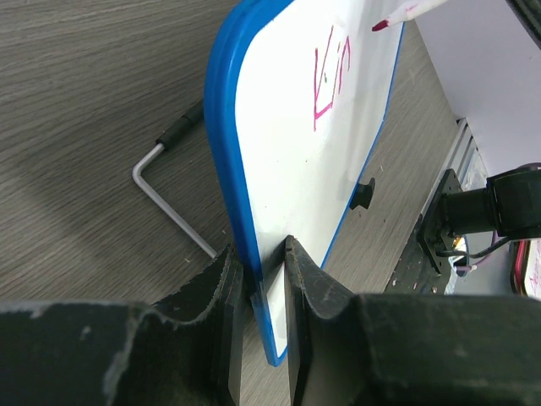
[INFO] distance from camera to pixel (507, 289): 65.0 cm.
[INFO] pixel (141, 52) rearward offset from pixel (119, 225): 3.0 cm.
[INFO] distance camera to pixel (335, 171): 21.2 cm.
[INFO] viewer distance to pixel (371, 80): 23.9 cm.
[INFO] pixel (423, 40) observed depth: 63.2 cm.
